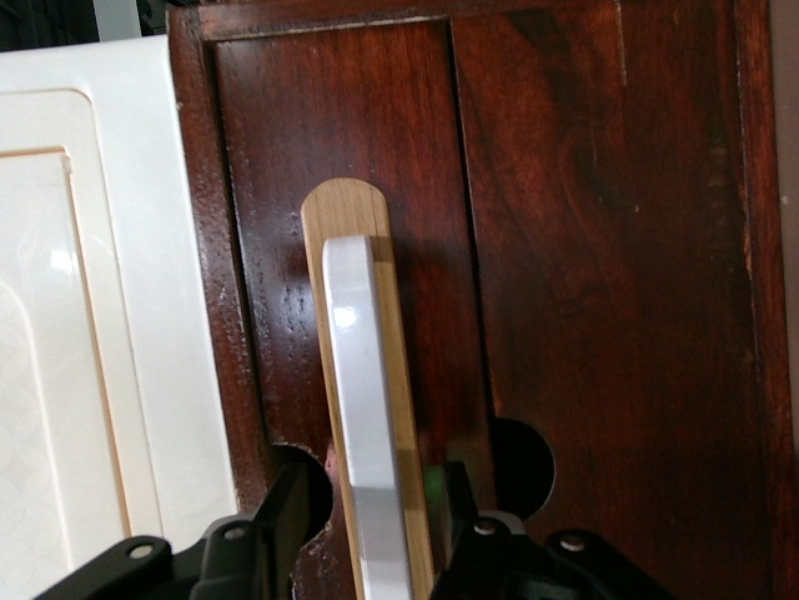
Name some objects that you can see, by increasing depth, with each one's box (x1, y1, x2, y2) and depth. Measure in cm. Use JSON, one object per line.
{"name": "white wooden handle", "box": [322, 236, 413, 600], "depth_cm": 13.7}
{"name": "dark brown wooden cabinet", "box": [170, 0, 799, 600], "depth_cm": 16.7}
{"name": "white panel door", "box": [0, 38, 236, 600], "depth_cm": 17.2}

